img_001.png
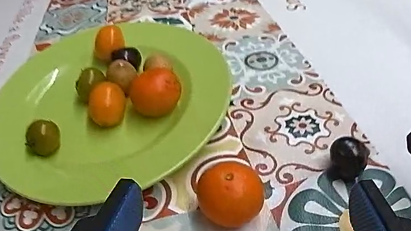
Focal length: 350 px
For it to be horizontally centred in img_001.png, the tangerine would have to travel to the right.
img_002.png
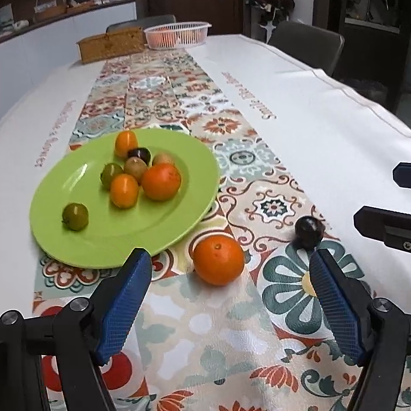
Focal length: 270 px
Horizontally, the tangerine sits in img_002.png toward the left.
